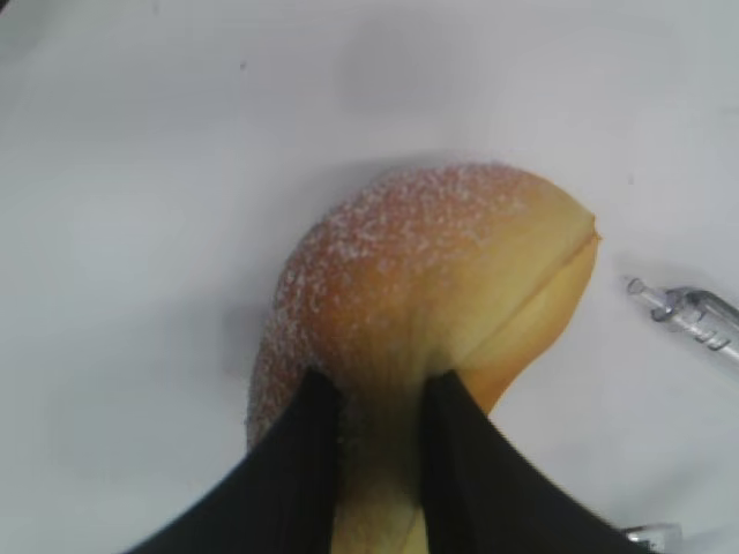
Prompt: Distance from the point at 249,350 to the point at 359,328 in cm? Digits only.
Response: 7.1

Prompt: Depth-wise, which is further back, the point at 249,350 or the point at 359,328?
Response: point at 249,350

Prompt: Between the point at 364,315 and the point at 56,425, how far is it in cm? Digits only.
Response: 11.6

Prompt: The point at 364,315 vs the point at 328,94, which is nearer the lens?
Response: point at 364,315

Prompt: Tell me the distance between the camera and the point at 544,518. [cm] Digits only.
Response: 6.7

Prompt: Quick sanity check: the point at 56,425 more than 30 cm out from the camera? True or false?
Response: false

